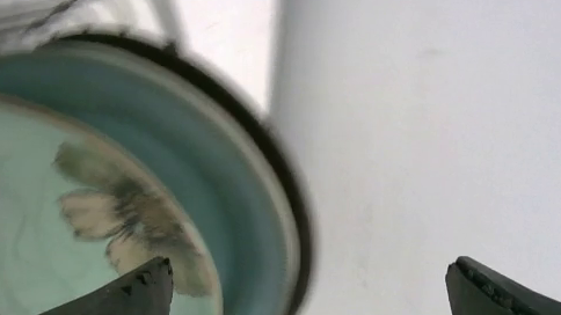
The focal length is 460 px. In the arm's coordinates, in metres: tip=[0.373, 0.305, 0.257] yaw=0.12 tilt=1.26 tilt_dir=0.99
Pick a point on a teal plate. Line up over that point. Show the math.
Teal plate: at (246, 232)
Going straight down, the gripper lands: left of the picture
Offset right in the picture ≈ 0.056 m
Offset up in the picture ≈ 0.004 m
Picture right, in the arm's axes = (cos(yaw), sin(yaw)) = (cos(0.12), sin(0.12)) = (0.993, 0.120)
Picture up, in the arm's axes = (-sin(yaw), cos(yaw)) = (-0.120, 0.993)
Move = offset right × picture right + offset up × picture up = 0.056 × (0.993, 0.120) + 0.004 × (-0.120, 0.993) = (0.055, 0.011) m
Goal = tip + move = (0.373, 0.305) + (0.055, 0.011) = (0.428, 0.316) m
Length of the move = √(0.055² + 0.011²) = 0.056 m
Lined up before moving (within 0.02 m)? 0.056 ≥ 0.02, so no
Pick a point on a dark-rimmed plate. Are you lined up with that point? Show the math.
Dark-rimmed plate: at (299, 232)
Going straight down, the gripper lands: left of the picture
Offset right in the picture ≈ 0.081 m
Offset up in the picture ≈ 0.002 m
Picture right, in the arm's axes = (cos(yaw), sin(yaw)) = (cos(0.12), sin(0.12)) = (0.993, 0.120)
Picture up, in the arm's axes = (-sin(yaw), cos(yaw)) = (-0.120, 0.993)
Move = offset right × picture right + offset up × picture up = 0.081 × (0.993, 0.120) + 0.002 × (-0.120, 0.993) = (0.080, 0.012) m
Goal = tip + move = (0.373, 0.305) + (0.080, 0.012) = (0.453, 0.317) m
Length of the move = √(0.080² + 0.012²) = 0.081 m
Lined up (within 0.02 m)? 0.081 ≥ 0.02, so no
